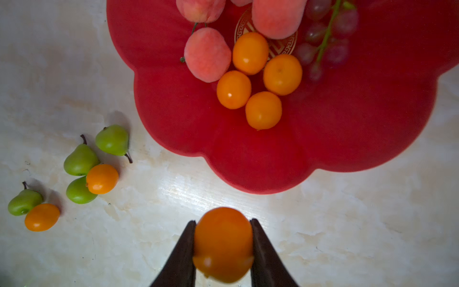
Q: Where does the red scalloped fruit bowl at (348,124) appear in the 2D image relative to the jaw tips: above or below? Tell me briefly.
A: In the 2D image, the red scalloped fruit bowl at (348,124) is above the jaw tips.
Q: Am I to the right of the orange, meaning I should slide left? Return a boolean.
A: True
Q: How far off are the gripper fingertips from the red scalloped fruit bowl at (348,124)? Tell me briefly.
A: 11.7 cm away.
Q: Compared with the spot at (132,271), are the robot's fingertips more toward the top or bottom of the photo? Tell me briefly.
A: The robot's fingertips are nearer the top of the photo than the spot at (132,271).
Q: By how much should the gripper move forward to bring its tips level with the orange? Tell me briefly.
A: 8.4 cm along the approach axis.
